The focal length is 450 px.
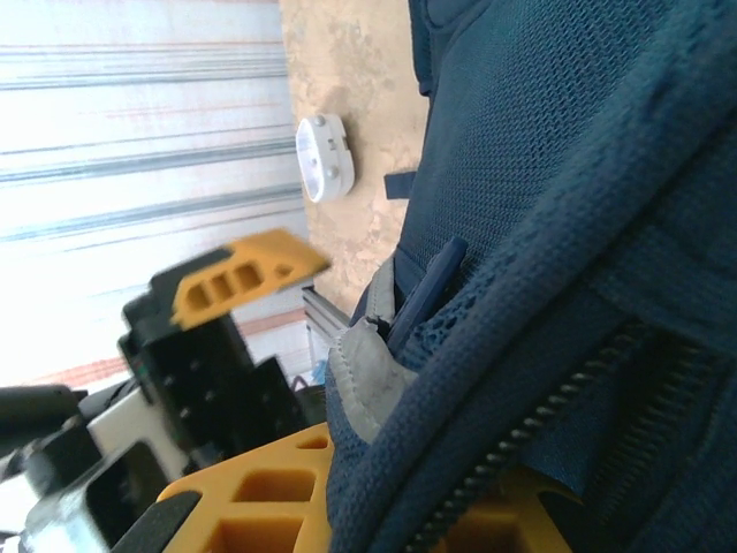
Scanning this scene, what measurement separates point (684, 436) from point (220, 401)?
19.3cm

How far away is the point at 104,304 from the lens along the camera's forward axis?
67.1 cm

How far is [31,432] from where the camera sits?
0.675 feet

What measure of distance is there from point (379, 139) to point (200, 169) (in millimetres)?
343

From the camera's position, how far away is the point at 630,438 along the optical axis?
6.5 centimetres

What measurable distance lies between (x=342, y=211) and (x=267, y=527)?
54.0cm

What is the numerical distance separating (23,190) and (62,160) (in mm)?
62

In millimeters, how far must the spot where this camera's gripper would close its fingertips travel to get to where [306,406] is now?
162

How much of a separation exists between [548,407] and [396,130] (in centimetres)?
40.9

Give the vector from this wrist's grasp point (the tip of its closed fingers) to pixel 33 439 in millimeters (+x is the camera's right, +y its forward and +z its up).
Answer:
(-152, 111, -42)

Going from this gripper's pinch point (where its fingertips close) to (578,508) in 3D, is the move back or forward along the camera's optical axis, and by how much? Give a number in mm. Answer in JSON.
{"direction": "back", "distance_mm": 35}

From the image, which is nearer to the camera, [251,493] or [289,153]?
[251,493]

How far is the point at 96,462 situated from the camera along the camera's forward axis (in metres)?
0.163

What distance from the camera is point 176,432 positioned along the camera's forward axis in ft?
0.659

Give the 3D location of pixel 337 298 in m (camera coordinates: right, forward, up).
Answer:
(-0.041, 0.675, -0.037)

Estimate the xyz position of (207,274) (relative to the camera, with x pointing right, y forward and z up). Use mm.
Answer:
(-64, 183, 0)

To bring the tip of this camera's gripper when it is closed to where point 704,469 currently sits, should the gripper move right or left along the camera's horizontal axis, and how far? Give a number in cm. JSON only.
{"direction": "right", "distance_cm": 4.6}

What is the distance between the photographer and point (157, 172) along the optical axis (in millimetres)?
654

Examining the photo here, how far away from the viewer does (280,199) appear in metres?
0.752

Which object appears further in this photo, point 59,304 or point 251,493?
point 59,304

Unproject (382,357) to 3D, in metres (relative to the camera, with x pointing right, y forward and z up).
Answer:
(0.003, 0.068, -0.013)

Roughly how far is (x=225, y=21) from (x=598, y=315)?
728 mm

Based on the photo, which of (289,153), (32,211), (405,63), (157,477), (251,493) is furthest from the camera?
(289,153)

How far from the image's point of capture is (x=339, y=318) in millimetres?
688

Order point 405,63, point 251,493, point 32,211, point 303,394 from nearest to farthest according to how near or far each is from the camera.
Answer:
point 251,493 < point 303,394 < point 405,63 < point 32,211

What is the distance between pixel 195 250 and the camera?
71.1 cm

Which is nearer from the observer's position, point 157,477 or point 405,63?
point 157,477
